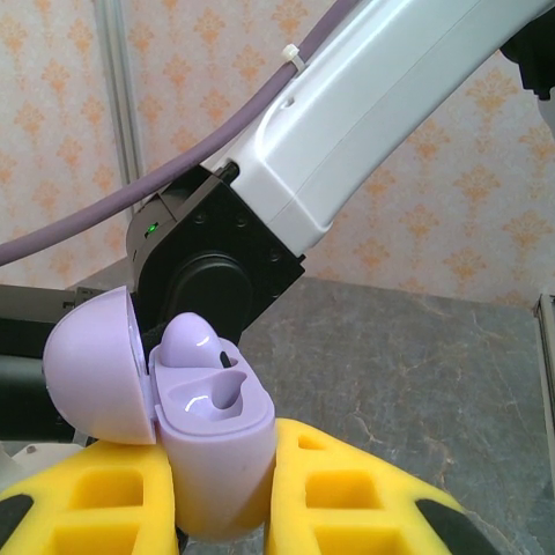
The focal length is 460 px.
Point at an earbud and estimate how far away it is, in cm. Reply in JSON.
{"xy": [190, 343], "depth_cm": 9.2}
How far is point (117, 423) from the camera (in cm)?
7.0
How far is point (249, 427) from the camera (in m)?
0.07
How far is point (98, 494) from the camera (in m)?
0.07
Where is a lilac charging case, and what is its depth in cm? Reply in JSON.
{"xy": [211, 415], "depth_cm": 7.9}
